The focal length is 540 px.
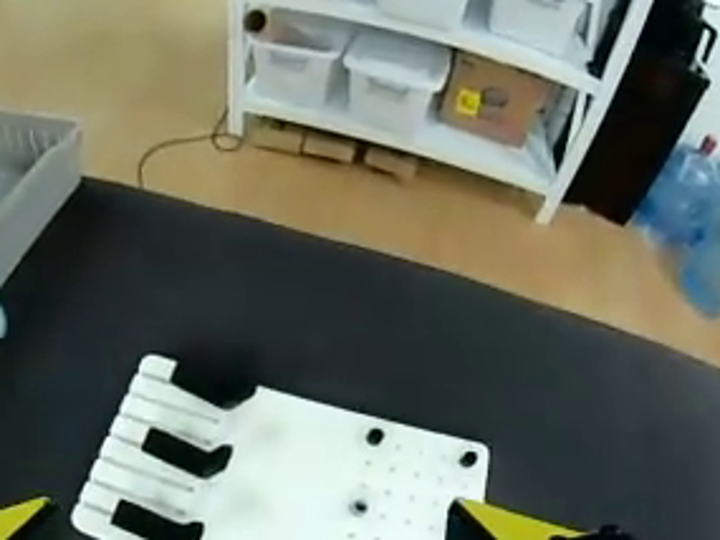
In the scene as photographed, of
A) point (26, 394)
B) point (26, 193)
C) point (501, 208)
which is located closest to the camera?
point (26, 394)

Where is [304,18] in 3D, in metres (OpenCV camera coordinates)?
(-0.155, -0.837, 1.630)

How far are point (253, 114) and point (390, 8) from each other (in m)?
0.727

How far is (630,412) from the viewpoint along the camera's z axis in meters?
0.474

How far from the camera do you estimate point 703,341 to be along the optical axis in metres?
1.633

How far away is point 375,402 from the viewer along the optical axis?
433 millimetres

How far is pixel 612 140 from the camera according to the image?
1678 millimetres

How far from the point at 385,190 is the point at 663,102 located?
1.016 metres

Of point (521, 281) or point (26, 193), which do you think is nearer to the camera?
point (26, 193)

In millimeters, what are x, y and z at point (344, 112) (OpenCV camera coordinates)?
(-40, -531, 1748)

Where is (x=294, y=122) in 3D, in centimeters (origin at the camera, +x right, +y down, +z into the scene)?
(-22.6, -54.1, 188.9)

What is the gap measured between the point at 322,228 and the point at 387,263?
111.1 cm

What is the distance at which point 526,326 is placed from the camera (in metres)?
0.517

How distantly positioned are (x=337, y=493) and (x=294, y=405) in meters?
0.080

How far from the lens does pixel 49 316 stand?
1.392 feet

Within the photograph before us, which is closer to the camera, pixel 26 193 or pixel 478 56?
pixel 26 193

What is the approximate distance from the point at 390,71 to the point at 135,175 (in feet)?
2.932

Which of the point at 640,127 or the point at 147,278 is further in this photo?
the point at 640,127

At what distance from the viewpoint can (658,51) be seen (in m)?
1.405

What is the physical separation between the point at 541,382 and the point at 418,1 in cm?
121.4

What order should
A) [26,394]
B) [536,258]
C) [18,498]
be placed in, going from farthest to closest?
[536,258], [26,394], [18,498]

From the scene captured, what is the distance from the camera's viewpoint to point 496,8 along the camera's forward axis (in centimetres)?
138.6

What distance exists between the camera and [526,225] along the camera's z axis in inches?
71.19
